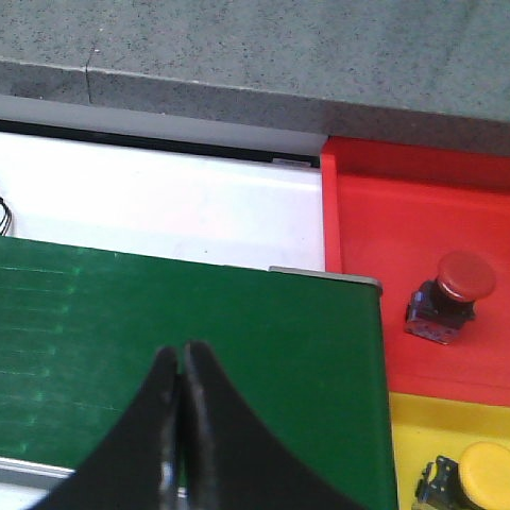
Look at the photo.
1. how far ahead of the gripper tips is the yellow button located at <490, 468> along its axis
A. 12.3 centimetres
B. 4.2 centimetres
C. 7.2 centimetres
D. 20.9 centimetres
A. 12.3 centimetres
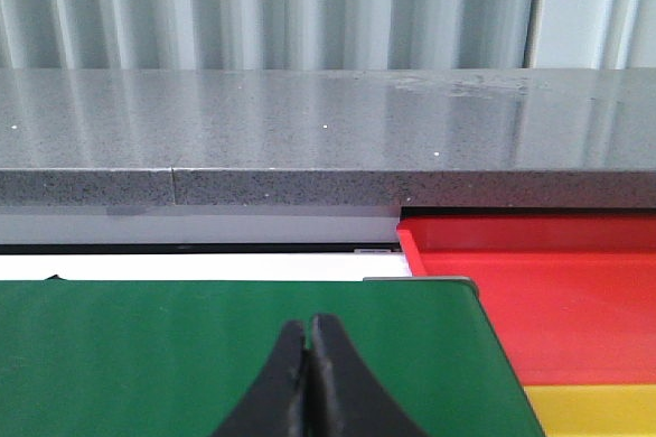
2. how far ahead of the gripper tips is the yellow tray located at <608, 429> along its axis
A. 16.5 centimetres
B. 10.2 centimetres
A. 16.5 centimetres
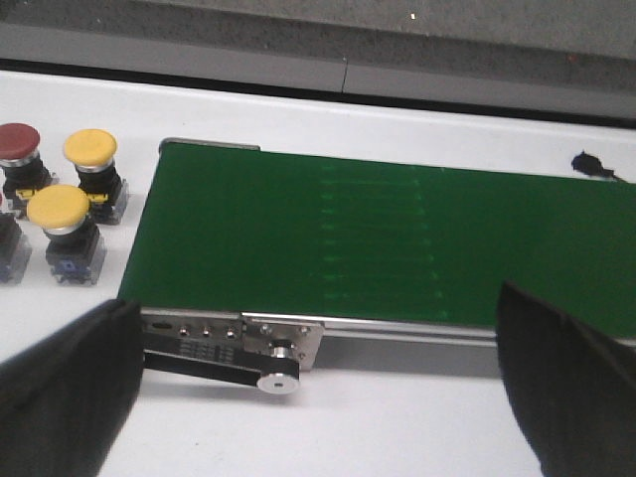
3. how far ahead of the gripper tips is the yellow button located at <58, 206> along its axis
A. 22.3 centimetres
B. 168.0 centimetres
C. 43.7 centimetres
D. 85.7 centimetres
A. 22.3 centimetres
